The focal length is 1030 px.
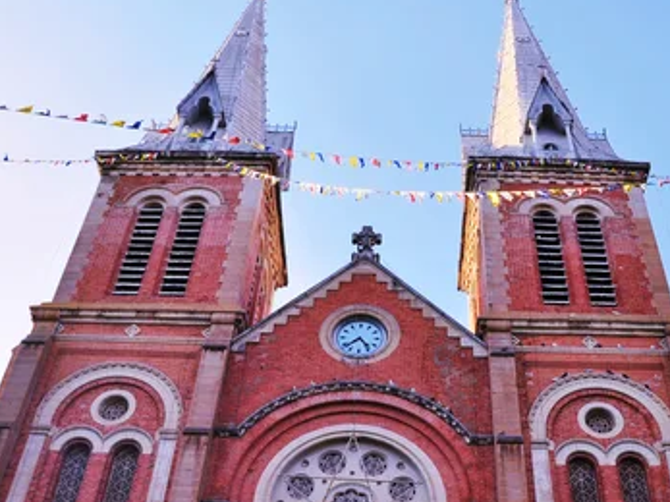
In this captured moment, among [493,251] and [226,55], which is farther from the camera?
[226,55]

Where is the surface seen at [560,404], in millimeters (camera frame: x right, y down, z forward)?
(4579, 3110, 20597)

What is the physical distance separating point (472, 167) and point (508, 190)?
4.27 feet

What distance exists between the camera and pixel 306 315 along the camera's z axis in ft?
74.9

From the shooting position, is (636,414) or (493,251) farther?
(493,251)

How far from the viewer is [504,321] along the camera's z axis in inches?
870

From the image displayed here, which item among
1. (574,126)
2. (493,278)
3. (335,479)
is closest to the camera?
(335,479)

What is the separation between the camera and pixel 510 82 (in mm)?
32484

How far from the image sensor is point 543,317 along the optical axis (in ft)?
73.1

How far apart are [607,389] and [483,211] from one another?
21.1 ft

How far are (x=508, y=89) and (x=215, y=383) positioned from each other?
15.9 m

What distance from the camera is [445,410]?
20.4 metres

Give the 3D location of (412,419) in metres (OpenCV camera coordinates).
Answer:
(1.54, 3.38, 20.44)

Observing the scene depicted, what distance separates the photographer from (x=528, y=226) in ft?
83.1

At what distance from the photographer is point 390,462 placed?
65.9ft

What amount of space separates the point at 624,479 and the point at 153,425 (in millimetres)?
9315

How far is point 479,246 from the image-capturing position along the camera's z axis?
25.3m

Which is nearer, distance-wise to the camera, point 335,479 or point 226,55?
point 335,479

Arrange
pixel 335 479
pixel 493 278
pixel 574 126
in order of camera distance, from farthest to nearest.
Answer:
pixel 574 126 → pixel 493 278 → pixel 335 479

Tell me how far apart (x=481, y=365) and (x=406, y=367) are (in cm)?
159

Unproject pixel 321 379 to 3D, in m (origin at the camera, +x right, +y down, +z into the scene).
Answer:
(-0.28, 2.67, 21.36)

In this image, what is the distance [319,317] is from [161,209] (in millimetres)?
5939

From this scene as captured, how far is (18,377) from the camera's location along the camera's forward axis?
70.0ft
